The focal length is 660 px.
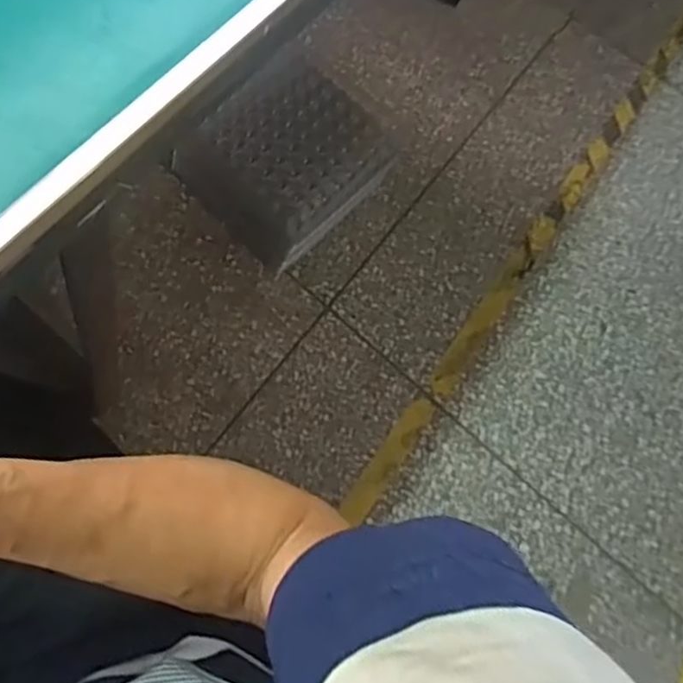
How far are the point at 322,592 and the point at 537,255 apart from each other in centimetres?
113.2

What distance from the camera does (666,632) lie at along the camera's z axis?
1236 mm

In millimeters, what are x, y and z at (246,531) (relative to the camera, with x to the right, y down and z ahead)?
(-55, 93, 371)

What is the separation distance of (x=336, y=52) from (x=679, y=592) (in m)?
1.114

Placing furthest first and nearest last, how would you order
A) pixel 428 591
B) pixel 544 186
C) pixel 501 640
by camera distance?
pixel 544 186
pixel 428 591
pixel 501 640

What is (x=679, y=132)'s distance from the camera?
152.7 cm

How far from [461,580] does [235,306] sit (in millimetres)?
894

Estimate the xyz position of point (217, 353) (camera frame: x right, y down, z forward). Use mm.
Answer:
(-217, 10, 1117)

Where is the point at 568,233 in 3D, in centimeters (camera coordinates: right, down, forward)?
(42.4, -23.0, 138.0)

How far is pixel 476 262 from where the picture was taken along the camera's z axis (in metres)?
1.311

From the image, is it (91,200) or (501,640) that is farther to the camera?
(91,200)

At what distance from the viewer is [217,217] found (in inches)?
45.22

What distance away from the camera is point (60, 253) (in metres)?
0.435

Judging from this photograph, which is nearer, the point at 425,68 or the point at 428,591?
the point at 428,591

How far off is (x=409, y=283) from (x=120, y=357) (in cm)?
53.5

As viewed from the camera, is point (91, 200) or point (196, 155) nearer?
point (91, 200)

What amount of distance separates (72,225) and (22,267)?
0.143ft

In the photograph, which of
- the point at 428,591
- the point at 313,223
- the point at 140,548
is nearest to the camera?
the point at 428,591

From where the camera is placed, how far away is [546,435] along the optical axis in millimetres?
1257

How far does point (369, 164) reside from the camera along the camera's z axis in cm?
110.0

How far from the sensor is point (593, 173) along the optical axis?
1443mm

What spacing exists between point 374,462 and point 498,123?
2.457 ft

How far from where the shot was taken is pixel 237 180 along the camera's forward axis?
3.535 feet
